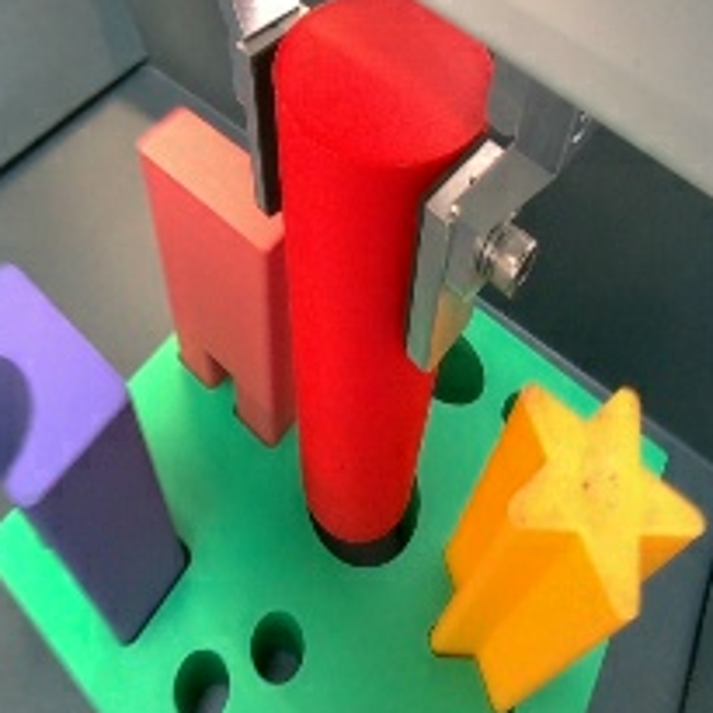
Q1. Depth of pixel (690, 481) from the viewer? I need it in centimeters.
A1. 33.1

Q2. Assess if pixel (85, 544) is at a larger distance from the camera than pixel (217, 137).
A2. no

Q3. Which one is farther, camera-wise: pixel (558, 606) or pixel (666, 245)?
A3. pixel (666, 245)

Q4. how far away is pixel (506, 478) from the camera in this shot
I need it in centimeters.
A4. 17.8

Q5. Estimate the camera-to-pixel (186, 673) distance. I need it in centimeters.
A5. 22.0

